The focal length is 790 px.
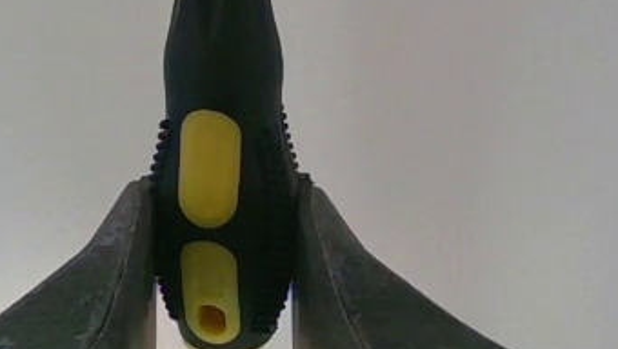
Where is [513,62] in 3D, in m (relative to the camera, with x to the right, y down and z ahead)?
(0.078, -0.044, 0.308)

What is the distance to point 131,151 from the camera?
1.009ft

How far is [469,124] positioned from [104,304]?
0.24 metres

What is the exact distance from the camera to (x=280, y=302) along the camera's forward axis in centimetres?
9.1

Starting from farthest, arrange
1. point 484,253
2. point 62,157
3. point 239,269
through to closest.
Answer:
point 484,253
point 62,157
point 239,269

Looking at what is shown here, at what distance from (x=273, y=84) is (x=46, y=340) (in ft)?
0.21

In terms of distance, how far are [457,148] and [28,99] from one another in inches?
6.67

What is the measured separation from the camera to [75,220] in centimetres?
31.5

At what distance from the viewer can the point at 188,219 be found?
12.6 centimetres

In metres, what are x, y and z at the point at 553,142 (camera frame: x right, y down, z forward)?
(0.095, -0.014, 0.321)

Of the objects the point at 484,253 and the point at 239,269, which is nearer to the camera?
the point at 239,269

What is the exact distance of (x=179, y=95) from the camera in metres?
0.12

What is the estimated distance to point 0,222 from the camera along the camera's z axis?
1.025 feet

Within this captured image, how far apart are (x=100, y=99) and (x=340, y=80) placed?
9.3 cm

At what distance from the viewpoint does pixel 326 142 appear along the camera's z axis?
1.026ft

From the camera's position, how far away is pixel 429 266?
0.34m

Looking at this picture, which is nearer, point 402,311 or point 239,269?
point 402,311

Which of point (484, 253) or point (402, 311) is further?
point (484, 253)

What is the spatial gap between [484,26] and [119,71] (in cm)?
14.0

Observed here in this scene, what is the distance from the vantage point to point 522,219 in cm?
33.1

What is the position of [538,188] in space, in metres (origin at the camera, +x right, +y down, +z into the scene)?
(0.091, 0.004, 0.327)

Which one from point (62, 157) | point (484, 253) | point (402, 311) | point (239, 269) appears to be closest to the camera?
point (402, 311)

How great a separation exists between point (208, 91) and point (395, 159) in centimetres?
20.2
